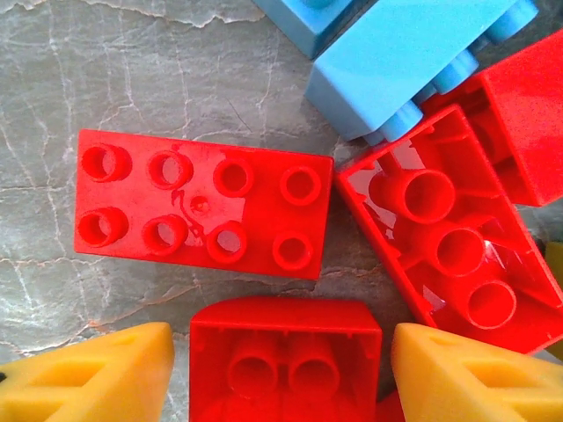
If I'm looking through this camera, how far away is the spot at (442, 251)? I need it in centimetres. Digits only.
9.0
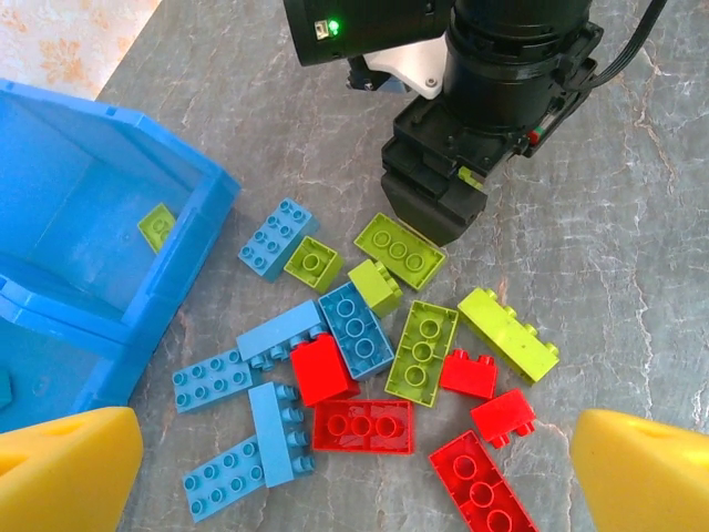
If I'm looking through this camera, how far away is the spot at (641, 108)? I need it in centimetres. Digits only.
31.9
